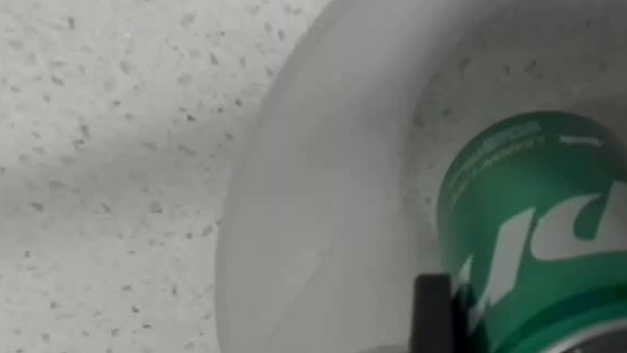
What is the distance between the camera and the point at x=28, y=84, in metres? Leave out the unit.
0.247
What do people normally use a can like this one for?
It is normally used to hold a drink.
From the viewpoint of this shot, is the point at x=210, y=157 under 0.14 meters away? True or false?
False
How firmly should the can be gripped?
Gently, so it doesn't dent.
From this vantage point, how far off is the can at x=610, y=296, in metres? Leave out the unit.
0.127
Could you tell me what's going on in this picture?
A green can with large white lettering is on the right, within a round, pale, translucent container. The container rests on a white speckled surface, and a dark gripper part pokes in at the bottom edge.
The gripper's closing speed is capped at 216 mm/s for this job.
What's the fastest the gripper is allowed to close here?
216 mm/s
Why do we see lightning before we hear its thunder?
Light travels much faster through air than sound does.
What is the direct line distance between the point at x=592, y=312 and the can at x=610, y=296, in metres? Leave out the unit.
0.005
